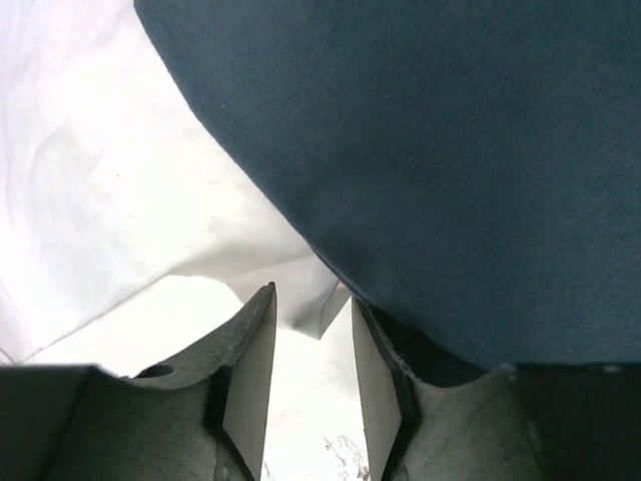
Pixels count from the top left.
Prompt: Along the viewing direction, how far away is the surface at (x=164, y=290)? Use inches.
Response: 9.9 in

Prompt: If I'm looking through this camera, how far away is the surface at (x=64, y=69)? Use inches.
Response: 9.0 in

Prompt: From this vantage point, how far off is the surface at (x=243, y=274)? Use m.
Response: 0.219 m

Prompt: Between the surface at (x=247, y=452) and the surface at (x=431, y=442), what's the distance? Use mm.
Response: 47 mm

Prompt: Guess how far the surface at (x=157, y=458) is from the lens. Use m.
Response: 0.046 m

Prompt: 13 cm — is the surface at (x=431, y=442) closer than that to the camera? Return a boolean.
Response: true

